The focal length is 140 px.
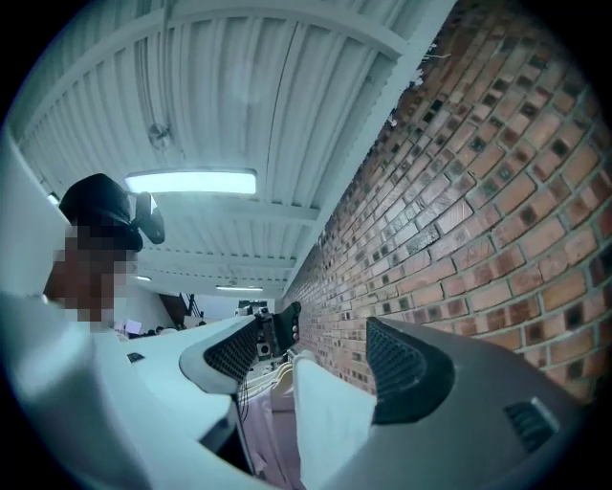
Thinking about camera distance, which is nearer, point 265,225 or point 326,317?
point 326,317

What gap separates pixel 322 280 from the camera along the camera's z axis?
130.3 cm

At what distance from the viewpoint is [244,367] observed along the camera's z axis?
2.63 inches

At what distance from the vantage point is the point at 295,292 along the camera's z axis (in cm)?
245.1

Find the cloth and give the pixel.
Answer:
[331,421]

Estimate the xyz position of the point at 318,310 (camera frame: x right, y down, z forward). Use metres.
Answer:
(0.094, 0.608, 1.339)

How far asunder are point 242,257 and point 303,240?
131.8cm

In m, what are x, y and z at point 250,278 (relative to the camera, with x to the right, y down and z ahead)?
(-1.633, 0.854, 3.781)

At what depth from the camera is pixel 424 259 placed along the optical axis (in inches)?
16.50

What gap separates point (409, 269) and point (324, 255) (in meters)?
0.862

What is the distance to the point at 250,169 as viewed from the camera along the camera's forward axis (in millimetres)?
875

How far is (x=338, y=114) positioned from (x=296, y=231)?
5.053ft

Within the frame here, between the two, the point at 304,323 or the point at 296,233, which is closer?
the point at 304,323

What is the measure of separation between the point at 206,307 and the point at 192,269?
3.180m

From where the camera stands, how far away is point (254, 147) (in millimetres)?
1044

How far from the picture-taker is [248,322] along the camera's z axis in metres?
0.077

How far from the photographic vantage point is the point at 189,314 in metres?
4.776

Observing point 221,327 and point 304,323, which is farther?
point 304,323
